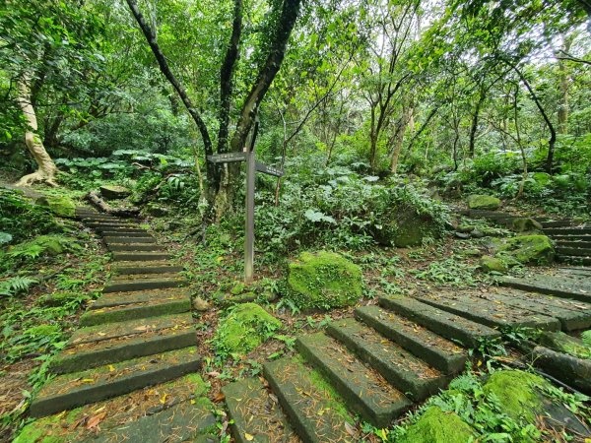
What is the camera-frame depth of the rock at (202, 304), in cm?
365.8
